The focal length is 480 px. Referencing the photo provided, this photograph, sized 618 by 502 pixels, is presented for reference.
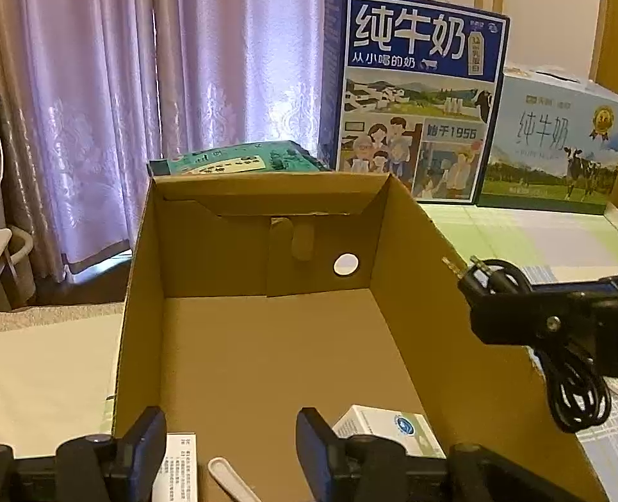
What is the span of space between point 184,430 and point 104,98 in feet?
4.543

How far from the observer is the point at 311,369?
0.388 m

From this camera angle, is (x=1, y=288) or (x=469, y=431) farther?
(x=1, y=288)

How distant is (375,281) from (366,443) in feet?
1.207

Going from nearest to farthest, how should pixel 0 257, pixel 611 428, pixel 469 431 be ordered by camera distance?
pixel 469 431 → pixel 611 428 → pixel 0 257

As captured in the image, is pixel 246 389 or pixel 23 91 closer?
pixel 246 389

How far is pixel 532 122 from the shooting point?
0.613 meters

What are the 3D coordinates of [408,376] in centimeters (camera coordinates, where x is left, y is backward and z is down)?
(-8.5, -38.5, 10.2)

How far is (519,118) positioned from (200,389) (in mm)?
544

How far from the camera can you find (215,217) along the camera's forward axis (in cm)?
40.9

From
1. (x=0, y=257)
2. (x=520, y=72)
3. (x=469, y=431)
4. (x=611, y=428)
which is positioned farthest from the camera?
(x=0, y=257)

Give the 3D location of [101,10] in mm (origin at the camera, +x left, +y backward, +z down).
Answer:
(607, -1253, -769)

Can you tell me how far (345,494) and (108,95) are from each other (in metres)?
1.577

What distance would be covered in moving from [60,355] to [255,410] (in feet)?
1.745

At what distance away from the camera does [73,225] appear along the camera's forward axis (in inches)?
61.53

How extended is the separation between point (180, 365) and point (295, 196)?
173mm

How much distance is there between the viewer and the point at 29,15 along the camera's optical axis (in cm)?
119.3

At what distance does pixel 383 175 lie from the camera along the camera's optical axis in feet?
1.365

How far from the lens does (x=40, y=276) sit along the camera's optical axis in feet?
5.040

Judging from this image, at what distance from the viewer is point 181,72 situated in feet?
4.534

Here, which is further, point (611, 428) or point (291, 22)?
point (291, 22)

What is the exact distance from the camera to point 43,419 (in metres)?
0.605

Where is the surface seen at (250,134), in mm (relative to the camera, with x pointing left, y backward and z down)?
(186, -1560, -392)
